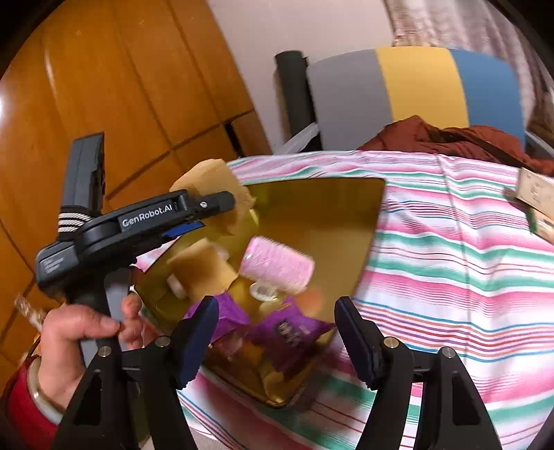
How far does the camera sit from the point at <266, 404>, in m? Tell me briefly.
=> Measured from the camera, the point at <266, 404> is 0.099 m away.
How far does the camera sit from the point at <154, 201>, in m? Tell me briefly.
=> Measured from the camera, the point at <154, 201> is 0.126 m away.
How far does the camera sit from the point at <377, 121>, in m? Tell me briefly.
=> Measured from the camera, the point at <377, 121> is 0.767 m away.
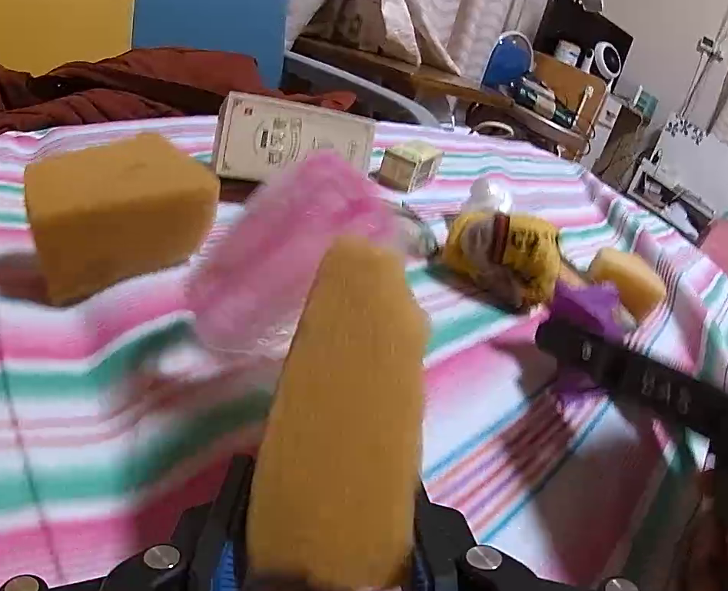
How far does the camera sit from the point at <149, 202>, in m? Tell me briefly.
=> Measured from the camera, the point at <149, 202> is 0.174 m away.
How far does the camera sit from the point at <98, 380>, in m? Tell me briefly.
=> Measured from the camera, the point at <98, 380> is 0.150 m away.
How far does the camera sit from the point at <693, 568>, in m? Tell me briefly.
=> Measured from the camera, the point at <693, 568> is 0.130 m away.
